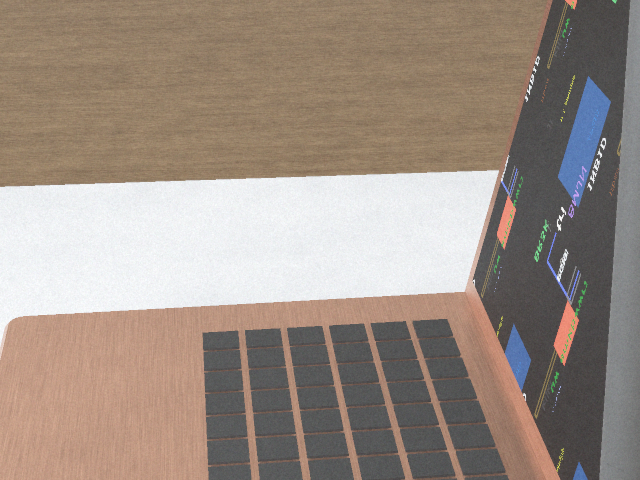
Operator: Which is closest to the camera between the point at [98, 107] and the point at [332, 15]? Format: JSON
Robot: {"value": "point at [98, 107]"}
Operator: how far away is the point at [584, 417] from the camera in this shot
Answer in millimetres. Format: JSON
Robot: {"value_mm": 527}
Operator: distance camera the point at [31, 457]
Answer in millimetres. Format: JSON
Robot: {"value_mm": 577}
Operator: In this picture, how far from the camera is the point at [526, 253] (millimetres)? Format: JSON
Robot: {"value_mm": 624}
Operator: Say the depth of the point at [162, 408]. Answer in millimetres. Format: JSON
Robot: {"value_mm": 611}
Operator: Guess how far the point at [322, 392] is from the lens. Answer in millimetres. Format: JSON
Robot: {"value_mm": 618}
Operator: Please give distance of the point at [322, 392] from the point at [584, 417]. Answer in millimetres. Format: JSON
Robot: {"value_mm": 130}
